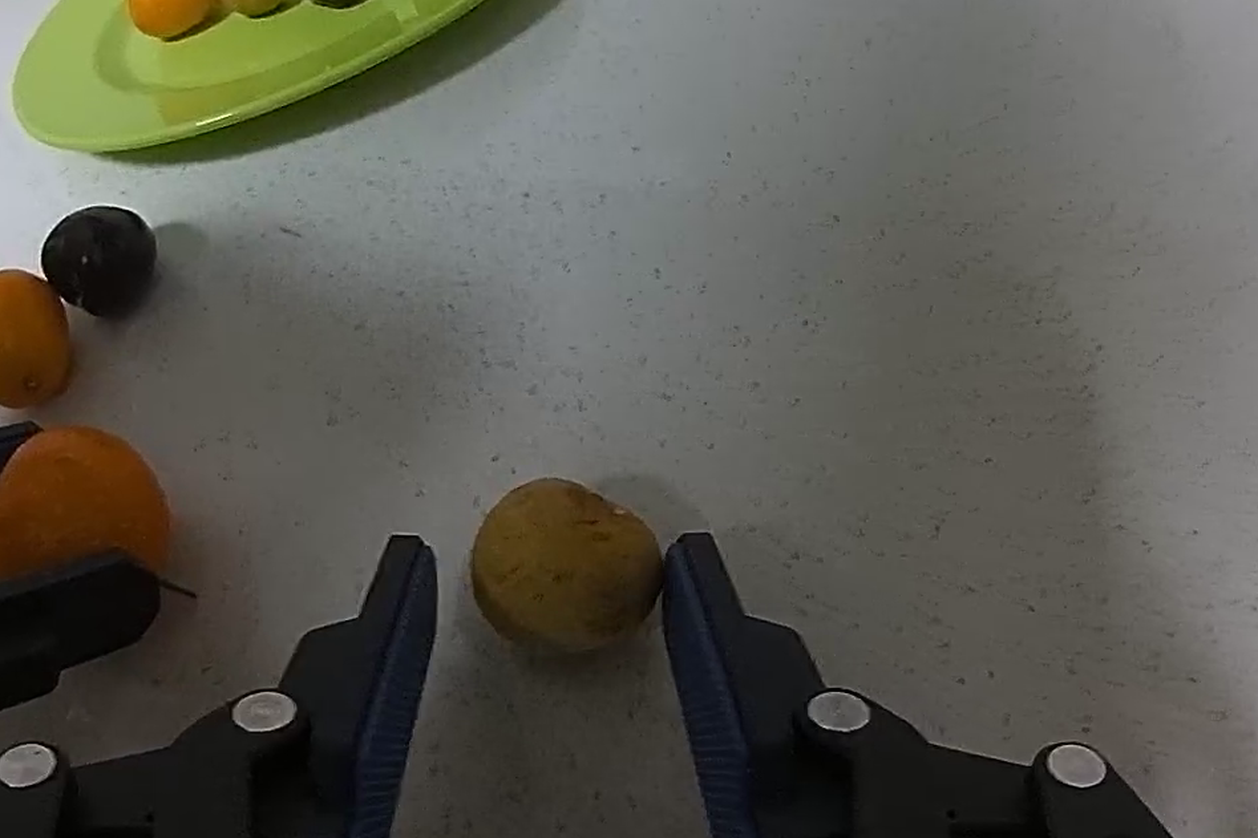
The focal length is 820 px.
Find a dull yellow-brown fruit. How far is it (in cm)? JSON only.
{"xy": [567, 563], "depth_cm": 11.2}
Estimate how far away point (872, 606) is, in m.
0.124
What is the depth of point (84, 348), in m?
0.187
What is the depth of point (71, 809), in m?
0.060
